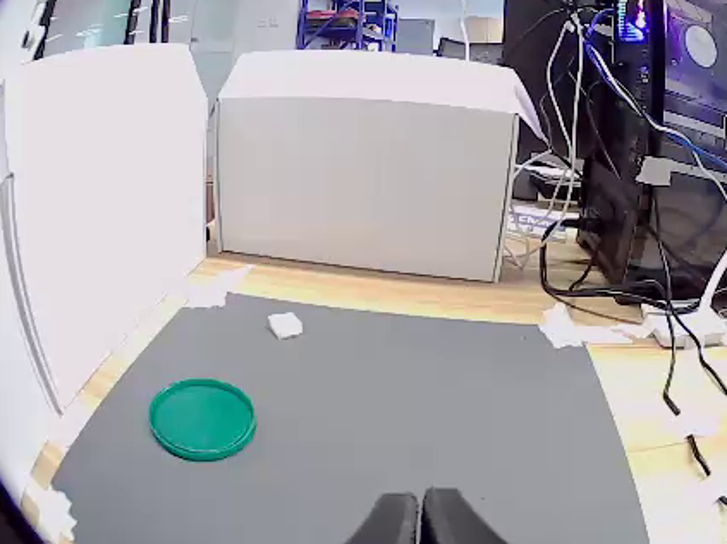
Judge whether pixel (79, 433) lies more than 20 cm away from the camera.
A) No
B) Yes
B
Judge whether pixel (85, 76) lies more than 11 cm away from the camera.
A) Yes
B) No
A
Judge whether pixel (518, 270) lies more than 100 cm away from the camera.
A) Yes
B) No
B
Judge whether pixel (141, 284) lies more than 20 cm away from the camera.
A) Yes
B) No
A
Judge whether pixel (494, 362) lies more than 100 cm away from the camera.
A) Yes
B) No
B
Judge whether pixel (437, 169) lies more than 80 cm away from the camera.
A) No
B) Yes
A
